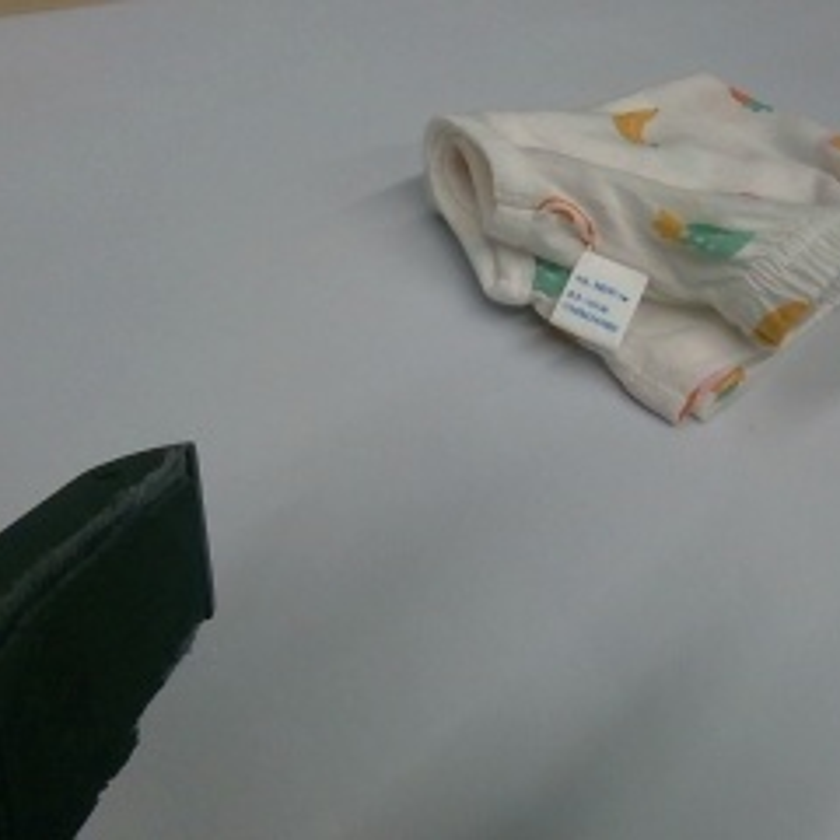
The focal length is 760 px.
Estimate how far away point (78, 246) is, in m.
0.223
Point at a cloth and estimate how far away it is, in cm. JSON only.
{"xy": [558, 176], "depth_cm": 22.2}
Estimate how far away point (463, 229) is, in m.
0.239
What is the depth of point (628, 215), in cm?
21.9
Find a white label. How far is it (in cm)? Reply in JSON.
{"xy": [600, 292], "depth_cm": 21.6}
